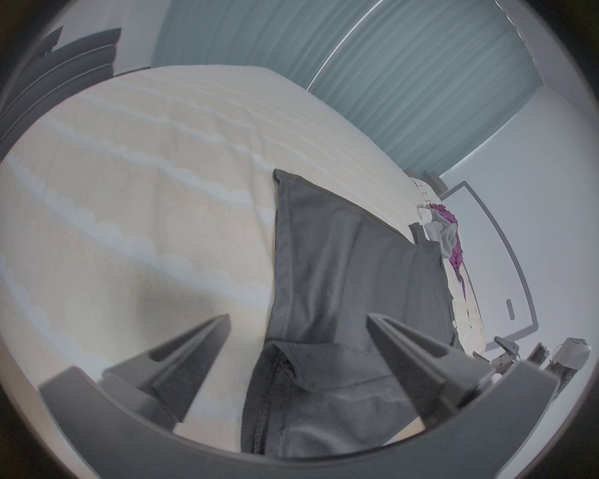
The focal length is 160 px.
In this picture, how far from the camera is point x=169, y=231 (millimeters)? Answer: Maybe 97 millimeters.
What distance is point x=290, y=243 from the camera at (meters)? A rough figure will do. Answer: Looks like 0.15 meters.
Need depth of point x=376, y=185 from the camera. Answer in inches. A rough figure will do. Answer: Looks like 17 inches.
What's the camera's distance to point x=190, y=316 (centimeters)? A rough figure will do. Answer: Depth: 8 centimeters.
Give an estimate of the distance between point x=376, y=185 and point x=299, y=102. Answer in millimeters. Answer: Just about 437 millimeters.
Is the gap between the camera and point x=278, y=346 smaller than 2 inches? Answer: No.
